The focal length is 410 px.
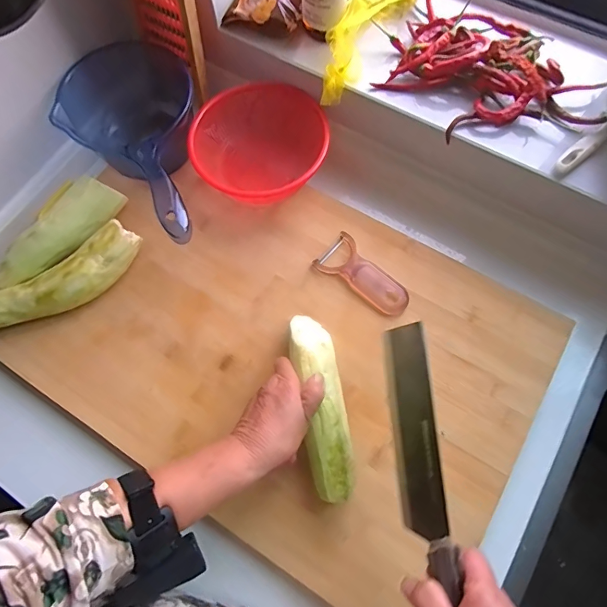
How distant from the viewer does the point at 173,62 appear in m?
0.582

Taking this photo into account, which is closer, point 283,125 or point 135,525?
point 135,525

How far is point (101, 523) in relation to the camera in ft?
0.976

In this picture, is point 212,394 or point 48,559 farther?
point 212,394

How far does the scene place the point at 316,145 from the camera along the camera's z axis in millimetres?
526

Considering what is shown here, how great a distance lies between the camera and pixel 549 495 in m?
0.446

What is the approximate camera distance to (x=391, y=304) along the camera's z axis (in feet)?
1.611

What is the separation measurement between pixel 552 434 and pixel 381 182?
1.402 ft

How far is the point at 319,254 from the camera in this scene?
52.5cm

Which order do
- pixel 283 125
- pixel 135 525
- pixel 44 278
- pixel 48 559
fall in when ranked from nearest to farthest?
pixel 48 559, pixel 135 525, pixel 44 278, pixel 283 125

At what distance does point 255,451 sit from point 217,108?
0.442m

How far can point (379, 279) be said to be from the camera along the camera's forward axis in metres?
0.499

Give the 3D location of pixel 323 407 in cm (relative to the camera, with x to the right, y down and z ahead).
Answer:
(1.9, 10.4, 40.6)

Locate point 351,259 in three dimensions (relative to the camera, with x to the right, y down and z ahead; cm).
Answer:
(5.9, -5.5, 50.8)

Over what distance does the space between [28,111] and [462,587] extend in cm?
70.5

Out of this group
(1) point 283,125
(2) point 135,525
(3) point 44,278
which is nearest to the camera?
(2) point 135,525

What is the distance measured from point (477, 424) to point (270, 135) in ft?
1.450

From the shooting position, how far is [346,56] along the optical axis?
48.3cm

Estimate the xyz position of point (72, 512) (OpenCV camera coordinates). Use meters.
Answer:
(-0.168, 0.152, 0.297)

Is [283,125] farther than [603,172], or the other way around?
[283,125]

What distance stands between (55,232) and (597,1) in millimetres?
721

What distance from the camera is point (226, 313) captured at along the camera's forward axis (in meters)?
0.503

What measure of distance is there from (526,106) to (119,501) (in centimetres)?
56.1
